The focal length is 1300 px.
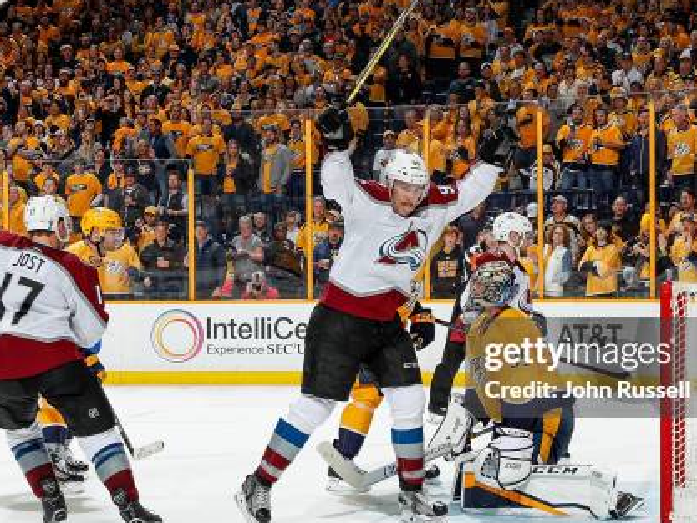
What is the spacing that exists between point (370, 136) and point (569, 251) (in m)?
1.84

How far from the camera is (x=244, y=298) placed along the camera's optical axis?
11.1m

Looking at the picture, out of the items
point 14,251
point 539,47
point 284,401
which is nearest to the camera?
point 14,251

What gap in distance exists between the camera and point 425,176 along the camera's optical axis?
513cm

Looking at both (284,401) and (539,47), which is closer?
(284,401)

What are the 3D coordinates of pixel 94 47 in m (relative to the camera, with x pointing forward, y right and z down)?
(15.93, -3.10, -2.61)

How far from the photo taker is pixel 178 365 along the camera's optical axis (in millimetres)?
11219

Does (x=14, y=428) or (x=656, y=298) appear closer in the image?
(x=14, y=428)

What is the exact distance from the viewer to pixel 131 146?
478 inches

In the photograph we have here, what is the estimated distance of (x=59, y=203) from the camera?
505 centimetres

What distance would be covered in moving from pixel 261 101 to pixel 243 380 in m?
3.62

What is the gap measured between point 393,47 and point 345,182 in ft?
30.3

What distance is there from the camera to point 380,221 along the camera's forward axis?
511 cm

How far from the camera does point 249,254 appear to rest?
10995mm

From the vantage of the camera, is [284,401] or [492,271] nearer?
[492,271]

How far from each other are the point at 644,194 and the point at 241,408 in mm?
3525

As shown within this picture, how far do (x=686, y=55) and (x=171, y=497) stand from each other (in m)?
8.29

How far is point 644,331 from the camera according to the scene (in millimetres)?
10236

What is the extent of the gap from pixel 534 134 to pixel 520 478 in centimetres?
562

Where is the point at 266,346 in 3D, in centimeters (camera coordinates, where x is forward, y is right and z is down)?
(1108, -70, 73)

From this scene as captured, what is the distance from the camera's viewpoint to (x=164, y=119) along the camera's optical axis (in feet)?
42.3

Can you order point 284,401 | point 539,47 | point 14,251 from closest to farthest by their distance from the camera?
point 14,251
point 284,401
point 539,47

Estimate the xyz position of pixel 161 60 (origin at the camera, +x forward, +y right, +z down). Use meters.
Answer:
(15.68, -2.25, -2.41)
